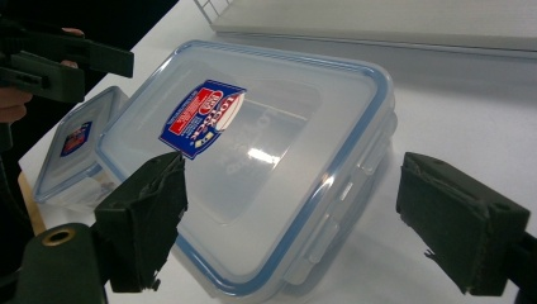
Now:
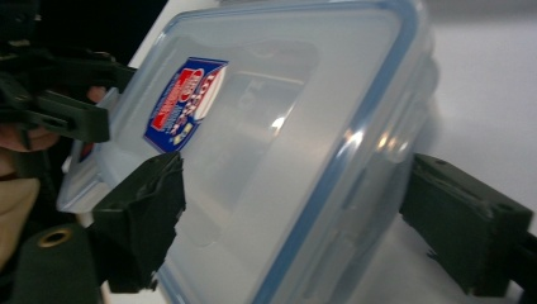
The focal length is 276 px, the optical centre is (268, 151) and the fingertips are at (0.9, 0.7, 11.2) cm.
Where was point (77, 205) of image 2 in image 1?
[56, 197]
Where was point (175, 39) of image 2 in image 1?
[190, 61]
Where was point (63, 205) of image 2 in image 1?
[40, 197]
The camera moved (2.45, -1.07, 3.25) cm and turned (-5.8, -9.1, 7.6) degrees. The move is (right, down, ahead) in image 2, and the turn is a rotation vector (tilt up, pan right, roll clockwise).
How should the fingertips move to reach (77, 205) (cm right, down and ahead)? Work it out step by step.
Same point in image 1: (56, 197)
Lens distortion: small
Corrected for the turn = (56, 197) rotated by (5.8, 9.1, -7.6) degrees = (126, 187)
Parallax in x = 126 − 77 = 49 px
Pixels from centre = 126 − 268 = -142 px
Depth = (focal length × move right − pixels from centre × move ahead) / parallax = (276 × 2.45 − (-142) × 3.25) / 49 = (676.2 − (-461.5)) / 49 = 1137.7 / 49 = 23.2 cm
Right of the camera = (x − centre x) × depth / focal length = (77 − 268) × 23.2 / 276 = -16.1 cm
Down from the camera = (y − centre y) × depth / focal length = (205 − 151) × 23.2 / 276 = 4.5 cm
Offset = (right, down, depth) − fingertips = (-16.1, 4.5, 23.2) − (0.9, 0.7, 11.2) = (-17.0, 3.8, 12.0) cm
If I closed now, would that point be between the fingertips? no
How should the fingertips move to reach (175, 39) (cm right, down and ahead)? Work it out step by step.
Same point in image 1: (190, 61)
Lens distortion: small
Corrected for the turn = (190, 61) rotated by (5.8, 9.1, -7.6) degrees = (221, 41)
Parallax in x = 221 − 175 = 46 px
Pixels from centre = 221 − 268 = -47 px
Depth = (focal length × move right − pixels from centre × move ahead) / parallax = (276 × 2.45 − (-47) × 3.25) / 46 = (676.2 − (-152.75)) / 46 = 828.95 / 46 = 18.0 cm
Right of the camera = (x − centre x) × depth / focal length = (175 − 268) × 18.0 / 276 = -6.1 cm
Down from the camera = (y − centre y) × depth / focal length = (39 − 151) × 18.0 / 276 = -7.3 cm
Offset = (right, down, depth) − fingertips = (-6.1, -7.3, 18.0) − (0.9, 0.7, 11.2) = (-7.0, -8.0, 6.8) cm
If I closed now, would that point be between the fingertips? no
